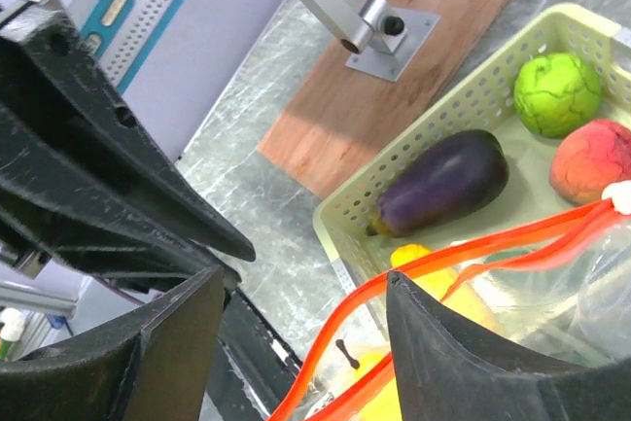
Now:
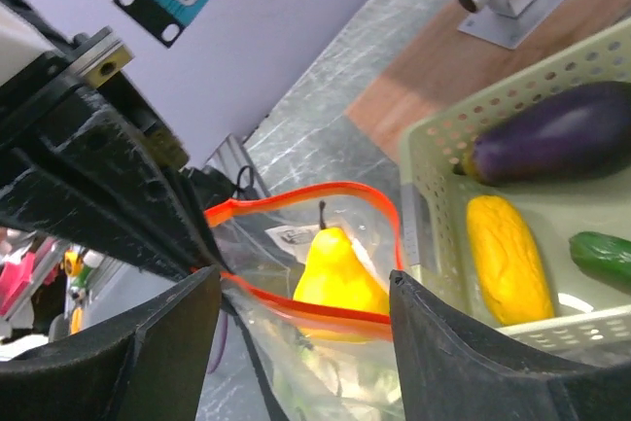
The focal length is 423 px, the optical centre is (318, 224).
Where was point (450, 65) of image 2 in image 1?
[345, 98]
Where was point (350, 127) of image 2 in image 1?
[264, 162]
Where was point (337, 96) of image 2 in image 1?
[247, 133]
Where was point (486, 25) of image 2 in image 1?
[369, 61]
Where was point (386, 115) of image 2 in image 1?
[296, 148]
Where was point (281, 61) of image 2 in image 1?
[184, 103]
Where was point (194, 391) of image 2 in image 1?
on the gripper
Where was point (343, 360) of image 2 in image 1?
hidden
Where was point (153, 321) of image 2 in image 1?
on the gripper
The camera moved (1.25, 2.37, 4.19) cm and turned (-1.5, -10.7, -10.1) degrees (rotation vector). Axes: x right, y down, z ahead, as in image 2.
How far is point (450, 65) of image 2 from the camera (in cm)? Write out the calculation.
In image 1: (345, 98)
Lens distortion: small
With the camera's turn undone = (345, 98) rotated by (1.5, 10.7, 10.1) degrees = (450, 95)
Shift in y = 95 − 65 = 30 px
Pixels from centre = 95 − 224 = -129 px
Depth = (focal length × move down − pixels from centre × move ahead) / shift = (423 × 2.37 − (-129) × 4.19) / 30 = (1002.51 − (-540.51)) / 30 = 1543.02 / 30 = 51.4 cm
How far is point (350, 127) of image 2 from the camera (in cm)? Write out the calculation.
In image 1: (264, 162)
Lens distortion: small
With the camera's turn undone = (264, 162) rotated by (1.5, 10.7, 10.1) degrees = (356, 149)
Shift in y = 149 − 127 = 22 px
Pixels from centre = 149 − 224 = -75 px
Depth = (focal length × move down − pixels from centre × move ahead) / shift = (423 × 2.37 − (-75) × 4.19) / 22 = (1002.51 − (-314.25)) / 22 = 1316.76 / 22 = 59.9 cm
